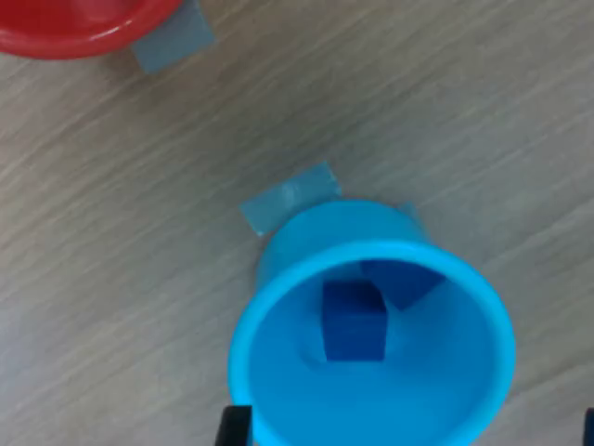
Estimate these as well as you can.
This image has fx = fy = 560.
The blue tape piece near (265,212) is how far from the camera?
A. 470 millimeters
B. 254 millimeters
B. 254 millimeters
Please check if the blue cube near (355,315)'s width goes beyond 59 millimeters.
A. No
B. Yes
A. No
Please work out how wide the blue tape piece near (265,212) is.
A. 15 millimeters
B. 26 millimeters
A. 15 millimeters
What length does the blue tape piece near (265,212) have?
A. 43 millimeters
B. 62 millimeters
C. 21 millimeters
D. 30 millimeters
A. 43 millimeters
